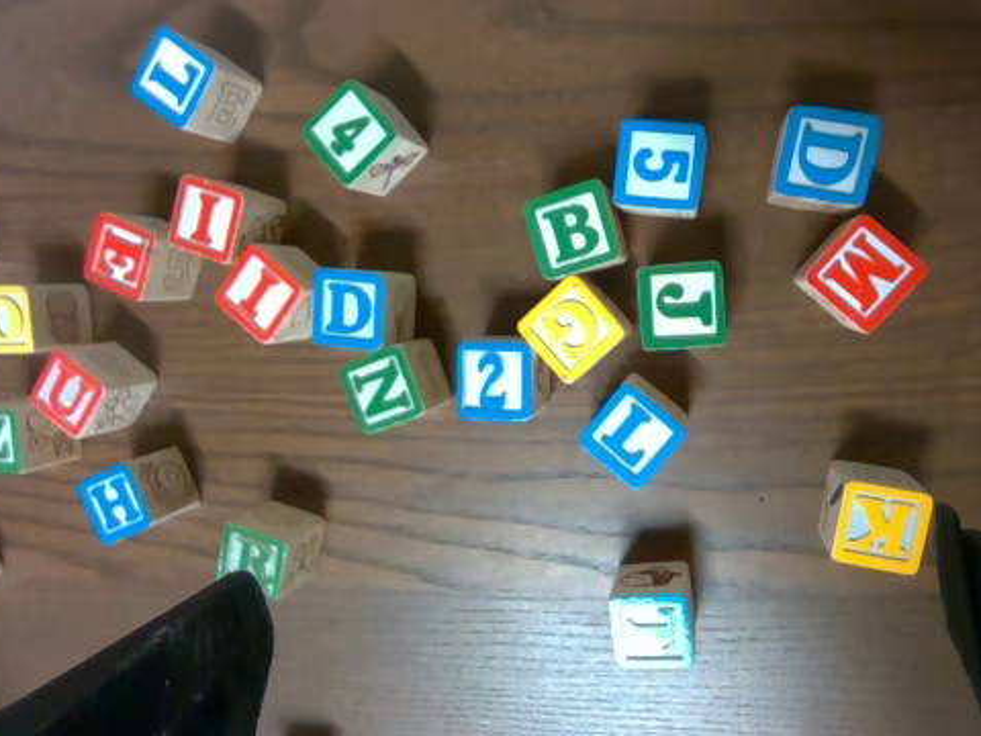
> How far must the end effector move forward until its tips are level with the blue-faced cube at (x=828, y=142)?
16.2 cm or so.
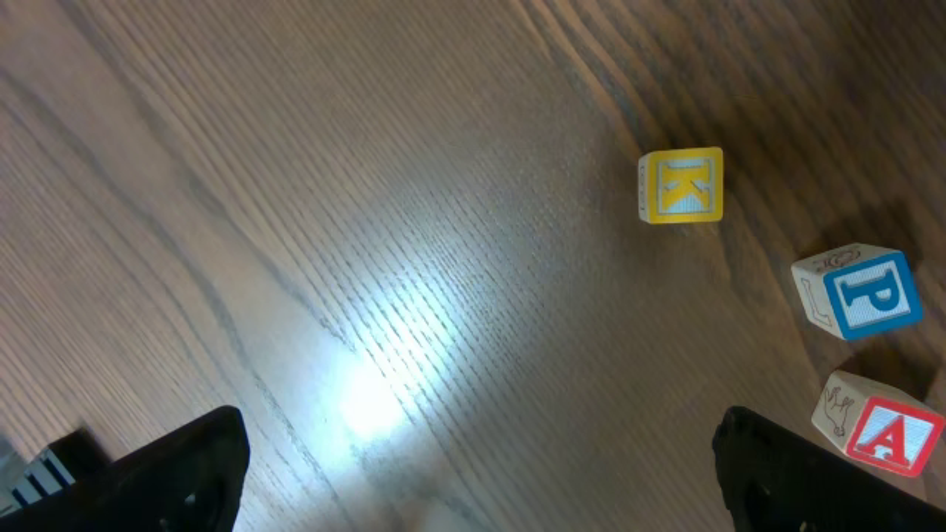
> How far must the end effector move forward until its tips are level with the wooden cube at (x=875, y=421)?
7.9 cm or so.
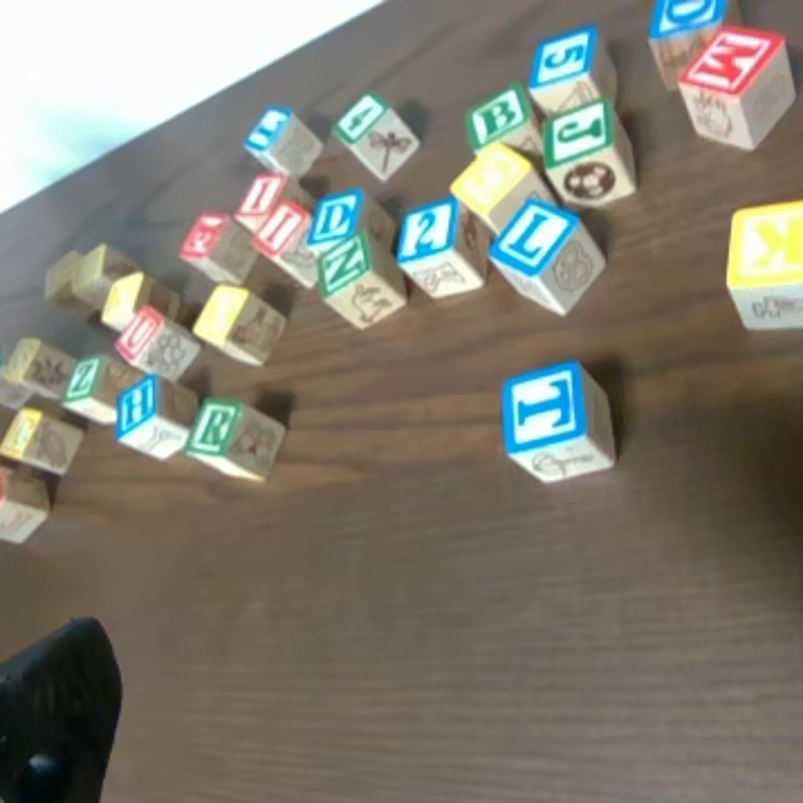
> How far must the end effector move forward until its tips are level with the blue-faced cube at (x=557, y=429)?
14.8 cm or so.
